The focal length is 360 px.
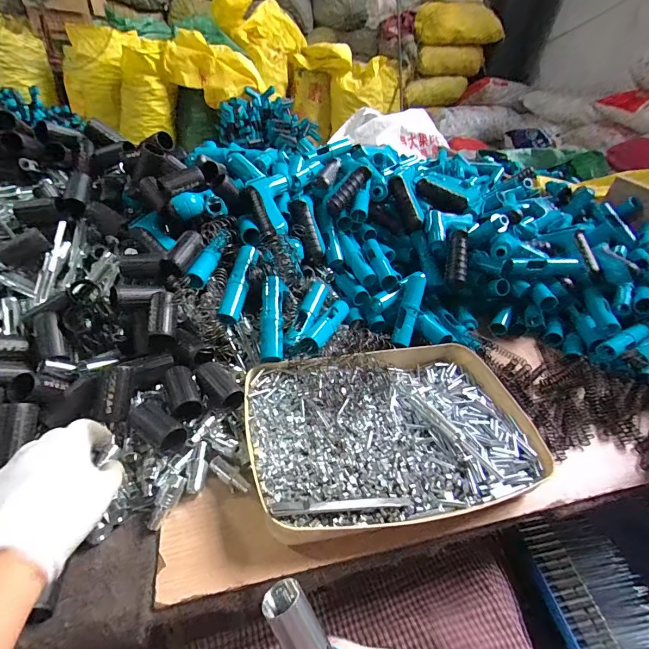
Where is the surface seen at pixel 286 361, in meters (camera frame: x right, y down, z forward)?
(-0.051, 0.049, 0.488)

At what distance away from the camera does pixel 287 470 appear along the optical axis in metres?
0.375

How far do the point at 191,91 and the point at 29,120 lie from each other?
95.0 centimetres

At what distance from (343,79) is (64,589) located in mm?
2901

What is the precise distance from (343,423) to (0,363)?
0.399 meters

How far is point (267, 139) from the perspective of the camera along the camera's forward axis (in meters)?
2.313

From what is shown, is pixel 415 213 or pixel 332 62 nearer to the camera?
pixel 415 213

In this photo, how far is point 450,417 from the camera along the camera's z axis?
463 millimetres

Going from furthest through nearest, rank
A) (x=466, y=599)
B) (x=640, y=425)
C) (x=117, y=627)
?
(x=640, y=425)
(x=466, y=599)
(x=117, y=627)

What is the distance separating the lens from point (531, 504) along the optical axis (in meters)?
0.413

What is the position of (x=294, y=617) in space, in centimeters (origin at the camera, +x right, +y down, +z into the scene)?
(-1.8, 17.4, 21.5)

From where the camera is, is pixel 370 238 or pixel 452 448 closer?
pixel 452 448

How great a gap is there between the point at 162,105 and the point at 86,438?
104.73 inches

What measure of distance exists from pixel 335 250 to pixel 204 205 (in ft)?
0.747

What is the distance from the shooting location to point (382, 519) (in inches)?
13.91

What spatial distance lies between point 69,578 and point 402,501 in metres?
0.316

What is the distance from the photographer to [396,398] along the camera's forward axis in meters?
0.489

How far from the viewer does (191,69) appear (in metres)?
2.217

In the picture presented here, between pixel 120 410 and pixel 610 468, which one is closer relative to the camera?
pixel 120 410

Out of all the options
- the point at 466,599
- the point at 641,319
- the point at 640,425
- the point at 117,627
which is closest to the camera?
the point at 117,627

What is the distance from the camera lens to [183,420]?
41.6cm

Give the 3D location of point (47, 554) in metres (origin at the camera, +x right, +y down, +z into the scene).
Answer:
(-0.196, 0.163, 0.258)

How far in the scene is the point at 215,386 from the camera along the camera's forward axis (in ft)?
1.460
